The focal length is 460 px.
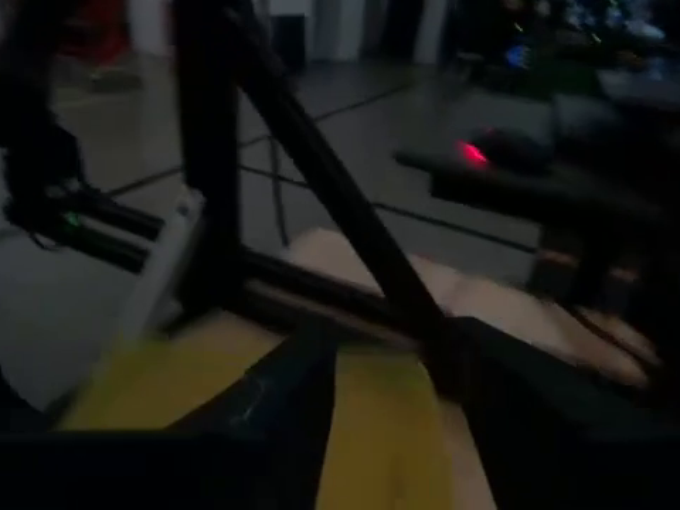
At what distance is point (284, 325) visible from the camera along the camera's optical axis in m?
0.382

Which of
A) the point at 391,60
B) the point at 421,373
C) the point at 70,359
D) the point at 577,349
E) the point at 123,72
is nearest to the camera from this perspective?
the point at 421,373

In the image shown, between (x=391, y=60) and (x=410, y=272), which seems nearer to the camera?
(x=410, y=272)

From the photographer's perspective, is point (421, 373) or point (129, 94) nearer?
point (421, 373)

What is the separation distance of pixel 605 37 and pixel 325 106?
211.3 centimetres

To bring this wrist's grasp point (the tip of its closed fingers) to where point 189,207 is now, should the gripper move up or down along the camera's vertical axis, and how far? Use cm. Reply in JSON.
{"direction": "up", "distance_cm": 5.6}

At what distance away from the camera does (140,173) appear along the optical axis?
2619 mm

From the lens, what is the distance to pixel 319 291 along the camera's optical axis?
0.411 m

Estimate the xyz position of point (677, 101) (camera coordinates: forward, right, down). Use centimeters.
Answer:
(54.2, 41.0, -18.7)

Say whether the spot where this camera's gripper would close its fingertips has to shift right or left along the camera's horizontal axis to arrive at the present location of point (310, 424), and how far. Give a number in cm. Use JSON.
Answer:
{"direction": "left", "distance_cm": 1.9}

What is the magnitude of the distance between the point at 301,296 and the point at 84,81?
434.8cm

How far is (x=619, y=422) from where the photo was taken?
5.9 centimetres

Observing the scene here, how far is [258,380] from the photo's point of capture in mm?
73

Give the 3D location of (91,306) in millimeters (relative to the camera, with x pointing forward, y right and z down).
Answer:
(1651, -880, 183)

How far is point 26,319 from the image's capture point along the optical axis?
1.568 m

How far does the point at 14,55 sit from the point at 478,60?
13.447 ft

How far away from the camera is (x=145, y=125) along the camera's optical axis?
3.355m

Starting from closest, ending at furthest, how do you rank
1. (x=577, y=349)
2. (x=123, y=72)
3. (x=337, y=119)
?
(x=577, y=349) → (x=337, y=119) → (x=123, y=72)

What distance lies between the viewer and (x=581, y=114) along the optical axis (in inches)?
29.94

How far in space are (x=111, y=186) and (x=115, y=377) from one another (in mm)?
2500

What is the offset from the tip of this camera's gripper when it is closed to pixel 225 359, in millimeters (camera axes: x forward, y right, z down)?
(159, -80, 41)

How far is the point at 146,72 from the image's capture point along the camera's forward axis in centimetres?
443.1

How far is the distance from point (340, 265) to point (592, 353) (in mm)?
238

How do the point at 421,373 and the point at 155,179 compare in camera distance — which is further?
the point at 155,179

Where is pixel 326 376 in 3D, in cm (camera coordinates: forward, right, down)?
(8.8, -0.3, 2.3)

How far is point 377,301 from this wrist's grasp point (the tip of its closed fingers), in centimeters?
29.3

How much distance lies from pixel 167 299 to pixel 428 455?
22.6 cm
